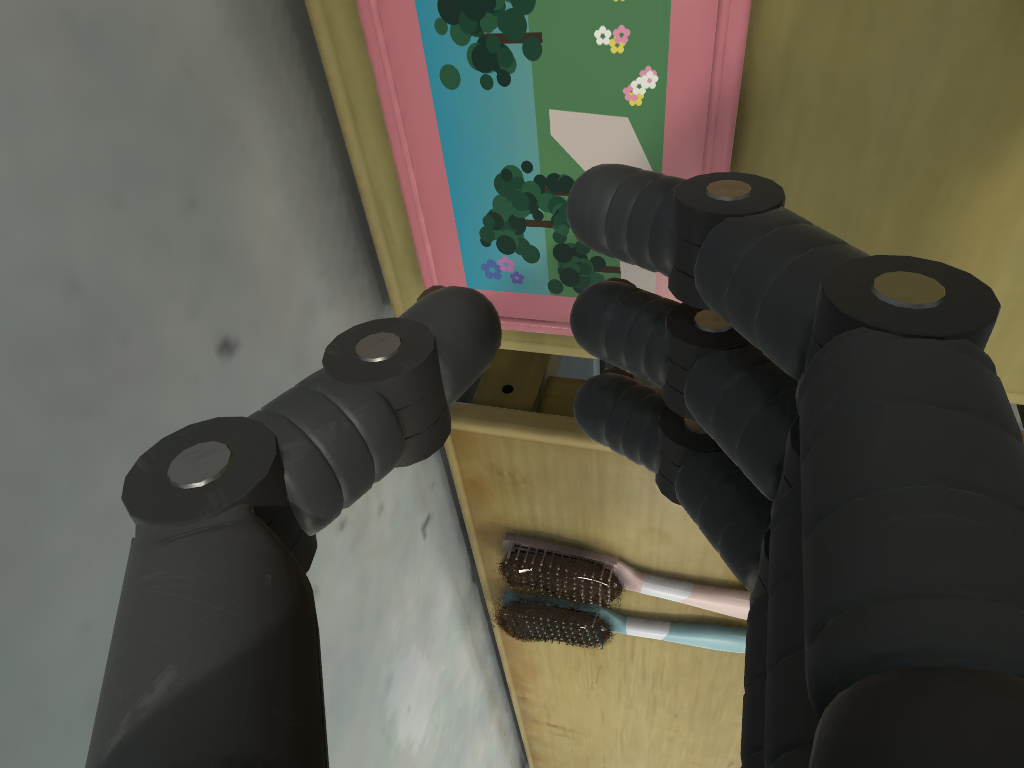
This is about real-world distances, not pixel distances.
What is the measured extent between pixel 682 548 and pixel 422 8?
38.8cm

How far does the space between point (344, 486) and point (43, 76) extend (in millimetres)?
164

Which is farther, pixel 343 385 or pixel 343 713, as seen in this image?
pixel 343 713

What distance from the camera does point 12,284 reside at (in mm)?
181

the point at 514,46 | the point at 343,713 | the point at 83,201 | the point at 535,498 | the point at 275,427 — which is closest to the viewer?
the point at 275,427

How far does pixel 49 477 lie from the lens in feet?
0.65

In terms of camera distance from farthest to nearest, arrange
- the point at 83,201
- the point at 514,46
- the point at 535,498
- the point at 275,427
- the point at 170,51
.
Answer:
the point at 535,498
the point at 514,46
the point at 170,51
the point at 83,201
the point at 275,427

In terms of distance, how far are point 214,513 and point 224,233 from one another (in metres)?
0.20

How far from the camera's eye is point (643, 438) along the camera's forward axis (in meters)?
0.13

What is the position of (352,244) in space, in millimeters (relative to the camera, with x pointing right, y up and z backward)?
(-83, 73, -349)

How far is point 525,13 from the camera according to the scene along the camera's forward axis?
236mm

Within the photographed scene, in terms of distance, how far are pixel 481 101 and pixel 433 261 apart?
8.6 cm

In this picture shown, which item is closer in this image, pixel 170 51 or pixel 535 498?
pixel 170 51

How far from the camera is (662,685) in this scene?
2.162 feet

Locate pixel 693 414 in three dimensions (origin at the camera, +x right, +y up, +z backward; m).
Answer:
(0.030, -0.005, -0.112)

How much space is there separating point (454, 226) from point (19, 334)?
176mm

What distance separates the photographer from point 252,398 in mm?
284

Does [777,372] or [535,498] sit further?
[535,498]

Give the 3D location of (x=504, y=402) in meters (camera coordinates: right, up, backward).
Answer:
(-0.005, -0.013, -0.482)

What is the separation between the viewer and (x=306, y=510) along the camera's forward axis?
98mm

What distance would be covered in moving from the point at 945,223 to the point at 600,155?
0.14 m

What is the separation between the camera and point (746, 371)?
103 millimetres

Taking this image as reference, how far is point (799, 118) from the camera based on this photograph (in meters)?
0.25
